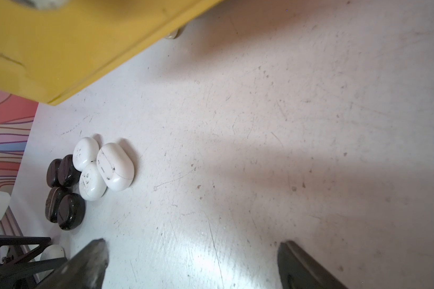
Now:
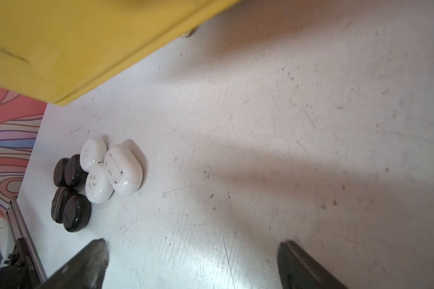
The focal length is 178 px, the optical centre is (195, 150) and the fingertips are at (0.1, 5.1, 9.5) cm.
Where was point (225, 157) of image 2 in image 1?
[209, 150]
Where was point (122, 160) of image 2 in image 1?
[114, 157]
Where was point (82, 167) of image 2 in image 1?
[75, 167]
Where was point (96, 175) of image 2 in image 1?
[89, 173]
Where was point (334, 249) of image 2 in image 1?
[303, 225]
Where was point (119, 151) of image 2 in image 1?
[110, 149]
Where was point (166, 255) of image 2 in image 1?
[158, 244]
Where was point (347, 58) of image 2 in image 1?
[313, 57]
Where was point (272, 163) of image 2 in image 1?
[251, 153]
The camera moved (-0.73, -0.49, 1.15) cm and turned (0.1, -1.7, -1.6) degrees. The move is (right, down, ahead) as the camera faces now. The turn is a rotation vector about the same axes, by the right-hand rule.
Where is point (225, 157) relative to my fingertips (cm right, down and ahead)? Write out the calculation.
Same point in image 1: (209, 150)
Lens distortion: small, but non-square pixels can throw off triangulation
Depth by eye ≈ 15.1 cm
Right of the camera = (x - centre x) * depth / focal length = (225 - 195) * 15.1 / 178 = 2.5 cm
Down from the camera = (y - centre y) * depth / focal length = (157 - 150) * 15.1 / 178 = 0.6 cm
Offset = (right, down, depth) - fingertips = (2.5, 0.6, 15.1) - (0.1, 5.1, 9.5) = (2.4, -4.5, 5.6) cm
Would closing now pinch that exact spot? no
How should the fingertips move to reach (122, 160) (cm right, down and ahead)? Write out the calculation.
Same point in image 1: (114, 157)
Lens distortion: small
With the camera's turn undone = (114, 157) rotated by (-0.1, 1.7, 1.6) degrees = (120, 155)
Shift in y = 155 - 160 = -5 px, too small to triangulate
Depth by eye ≈ 19.8 cm
Right of the camera = (x - centre x) * depth / focal length = (122 - 195) * 19.8 / 178 = -8.1 cm
Down from the camera = (y - centre y) * depth / focal length = (160 - 150) * 19.8 / 178 = 1.1 cm
Offset = (right, down, depth) - fingertips = (-8.1, 1.1, 19.8) - (0.1, 5.1, 9.5) = (-8.2, -4.0, 10.3) cm
Would closing now pinch that exact spot? no
